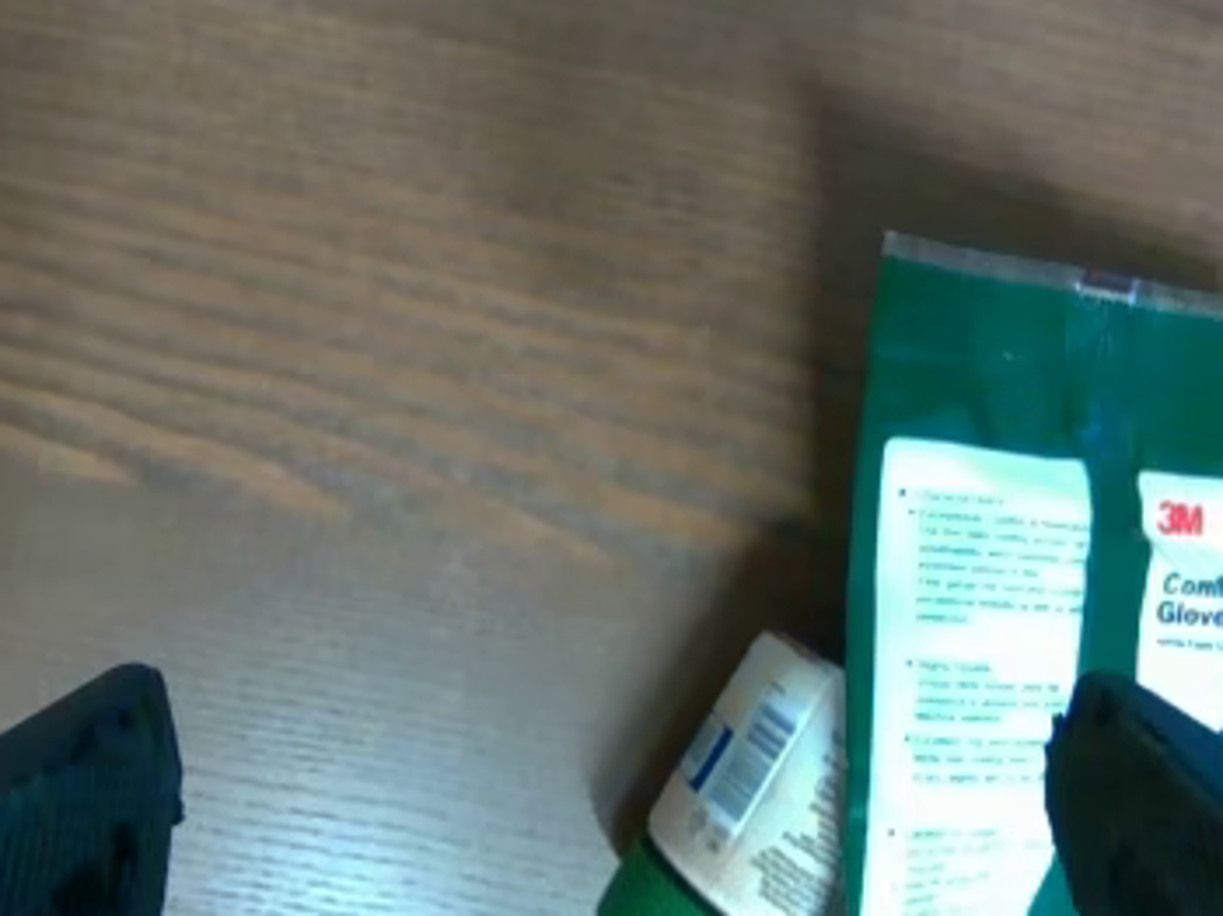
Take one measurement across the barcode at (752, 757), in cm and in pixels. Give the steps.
True size ≈ 2.7 cm
Endpoints: (720, 816), (778, 712)
Apparent size = √((778 − 720)² + (816 − 712)²) = 119 px
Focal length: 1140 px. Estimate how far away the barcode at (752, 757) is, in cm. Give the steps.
Distance = focal length × true size / apparent size = 1140 × 2.7 / 119 = 25.9 cm
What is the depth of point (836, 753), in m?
0.251
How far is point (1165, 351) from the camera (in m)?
0.273
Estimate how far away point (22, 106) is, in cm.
32.2
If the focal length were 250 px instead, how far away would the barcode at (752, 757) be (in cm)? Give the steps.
Distance = focal length × true size / apparent size = 250 × 2.7 / 119 = 5.7 cm
